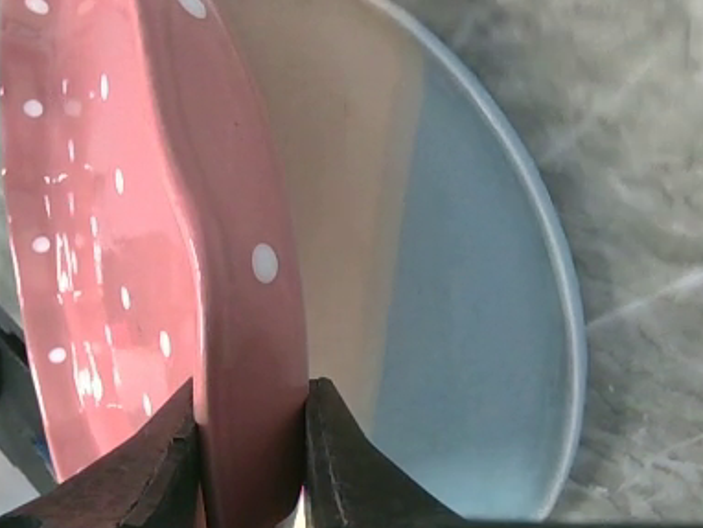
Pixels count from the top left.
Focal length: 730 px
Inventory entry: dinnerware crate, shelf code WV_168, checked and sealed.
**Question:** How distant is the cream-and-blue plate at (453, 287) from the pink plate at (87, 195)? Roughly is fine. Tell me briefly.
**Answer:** I get 12 centimetres.

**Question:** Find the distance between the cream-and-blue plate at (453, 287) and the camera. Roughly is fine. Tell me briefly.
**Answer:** The cream-and-blue plate at (453, 287) sits about 20 centimetres away.

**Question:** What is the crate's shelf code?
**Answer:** WV_168

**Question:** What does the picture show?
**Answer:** A dark gripper holds a glossy pink dish with white dots above a beige and blue plate on a grey marbled surface.

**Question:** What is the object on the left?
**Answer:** It is a shiny pink dish with white polka dots.

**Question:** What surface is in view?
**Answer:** A grey marble-look surface

